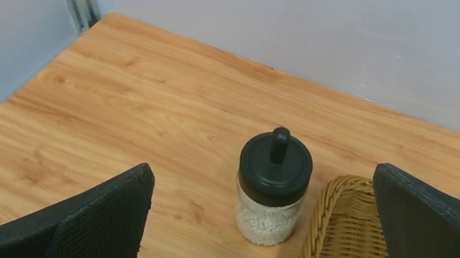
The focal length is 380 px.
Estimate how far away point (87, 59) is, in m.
0.528
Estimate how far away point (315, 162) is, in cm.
45.2
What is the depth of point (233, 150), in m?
0.455
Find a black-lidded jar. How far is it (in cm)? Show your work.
Location: (276, 157)
Edge pixels: (237, 181), (306, 190)
Apparent size = sqrt((306 - 237)**2 + (190 - 181)**2) = 70 px
True size ~ 5.9 cm
Depth = focal length * true size / apparent size = 380 * 5.9 / 70 = 32.0 cm
